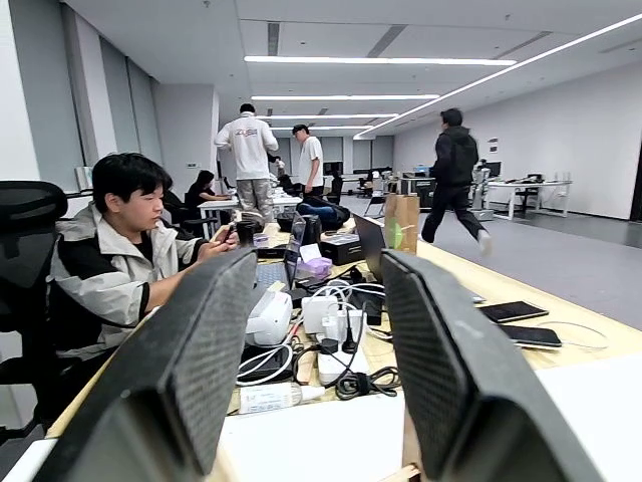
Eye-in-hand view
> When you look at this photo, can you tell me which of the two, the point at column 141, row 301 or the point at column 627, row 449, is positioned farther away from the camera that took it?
the point at column 141, row 301
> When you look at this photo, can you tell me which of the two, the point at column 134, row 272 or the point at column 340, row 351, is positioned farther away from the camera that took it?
the point at column 134, row 272
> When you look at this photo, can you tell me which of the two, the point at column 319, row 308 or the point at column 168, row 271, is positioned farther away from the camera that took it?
the point at column 168, row 271
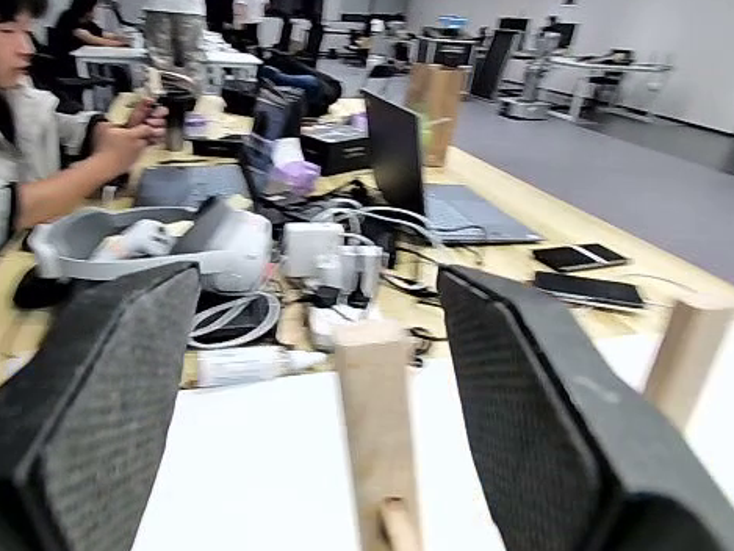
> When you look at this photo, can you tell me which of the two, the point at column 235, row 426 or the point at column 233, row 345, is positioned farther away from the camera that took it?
the point at column 233, row 345
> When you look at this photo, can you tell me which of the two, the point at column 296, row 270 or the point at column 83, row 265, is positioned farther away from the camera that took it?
the point at column 296, row 270
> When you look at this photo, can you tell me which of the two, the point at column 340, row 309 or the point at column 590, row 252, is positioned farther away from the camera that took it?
the point at column 590, row 252
